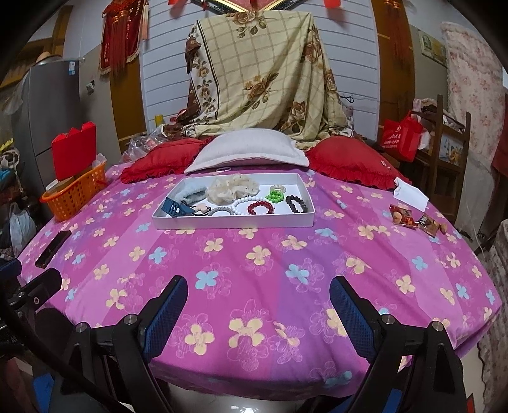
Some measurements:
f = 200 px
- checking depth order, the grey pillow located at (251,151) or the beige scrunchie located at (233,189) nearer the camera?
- It looks like the beige scrunchie is nearer.
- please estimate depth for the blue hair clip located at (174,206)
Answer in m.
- 0.366 meters or so.
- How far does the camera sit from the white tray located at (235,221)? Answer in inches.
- It's roughly 14.5 inches from the lens.
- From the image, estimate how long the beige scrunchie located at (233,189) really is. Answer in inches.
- It measures roughly 5.3 inches.
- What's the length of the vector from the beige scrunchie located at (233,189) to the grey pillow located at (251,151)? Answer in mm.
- Roughly 234 millimeters.
